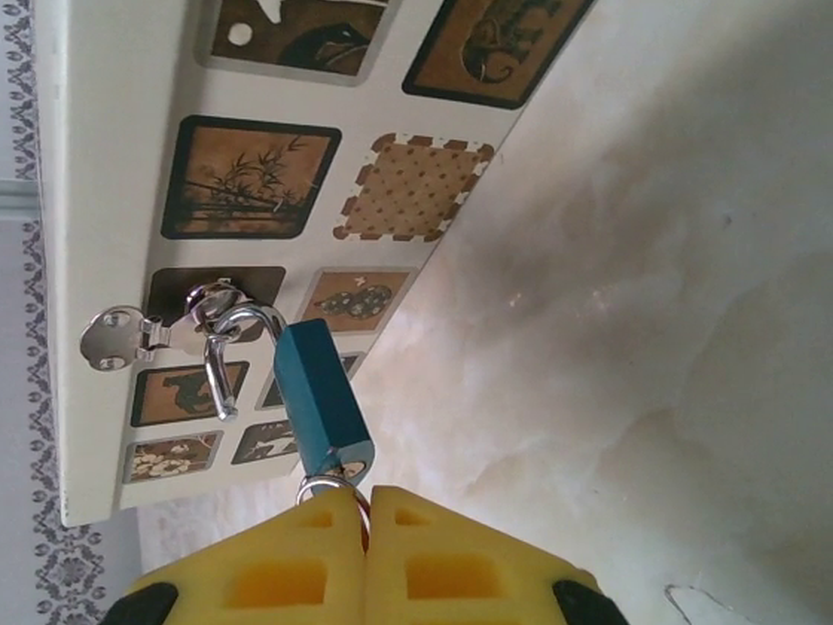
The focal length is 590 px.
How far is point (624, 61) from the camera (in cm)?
9.7
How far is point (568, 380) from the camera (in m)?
0.11
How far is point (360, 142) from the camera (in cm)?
10.9
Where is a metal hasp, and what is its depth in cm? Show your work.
Position in the image: (127, 338)
Opposite edges: (81, 348), (246, 301)
Size in the image = √((246 - 81)² + (348 - 301)²) = 172 px
Real size ≈ 3.5 cm
Depth = focal length · real size / size in the image = 590 · 3.5 / 172 = 12.0 cm
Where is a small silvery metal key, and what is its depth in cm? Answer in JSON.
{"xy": [344, 469], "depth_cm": 9.8}
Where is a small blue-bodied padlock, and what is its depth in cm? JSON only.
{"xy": [325, 398], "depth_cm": 9.9}
